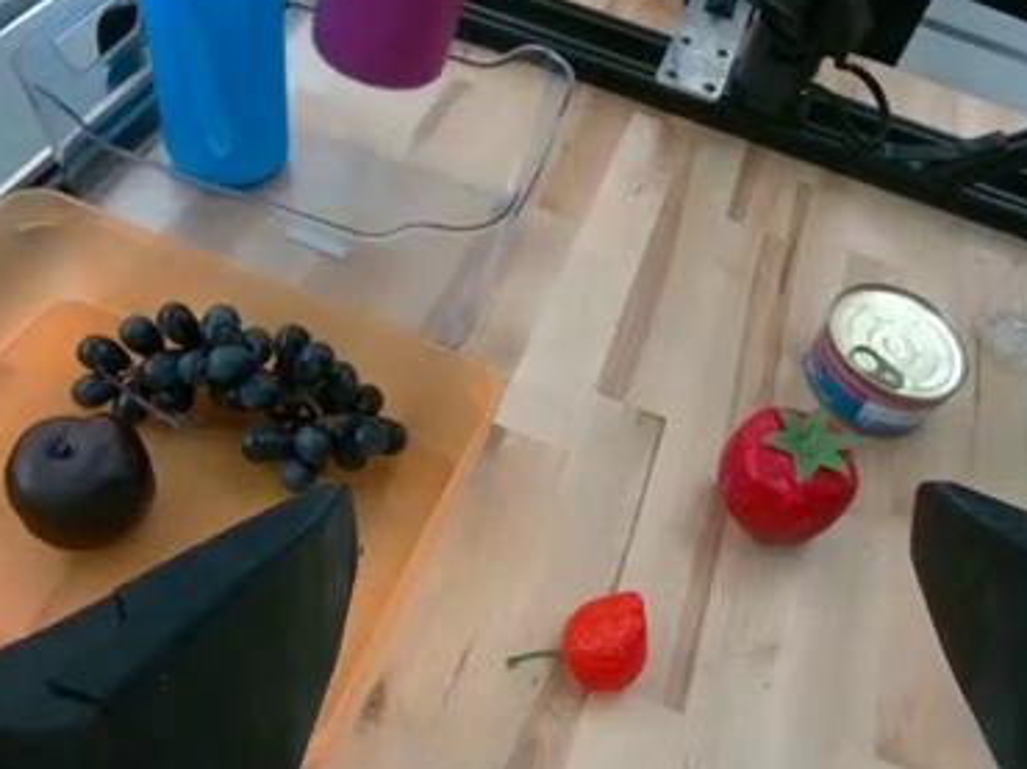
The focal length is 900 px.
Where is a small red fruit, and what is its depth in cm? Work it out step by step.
Position in the image: (789, 478)
Endpoints: (720, 476), (856, 476)
Size in the image = 856 - 720 = 136 px
Physical size ≈ 6.4 cm
Distance = focal length × physical size / size in the image = 900 × 6.4 / 136 = 42.4 cm
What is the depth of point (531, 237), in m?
0.570
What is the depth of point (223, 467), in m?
0.427
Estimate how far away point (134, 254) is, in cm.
44.4
